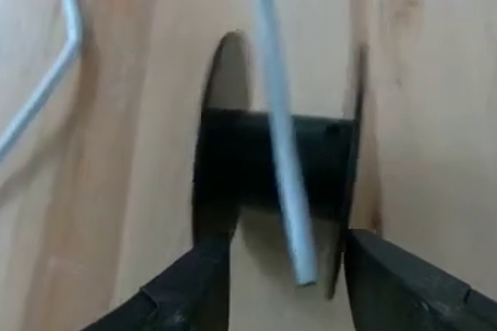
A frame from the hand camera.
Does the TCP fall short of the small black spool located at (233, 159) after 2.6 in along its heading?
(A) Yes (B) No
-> (B) No
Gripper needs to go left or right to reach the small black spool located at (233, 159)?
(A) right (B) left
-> (B) left
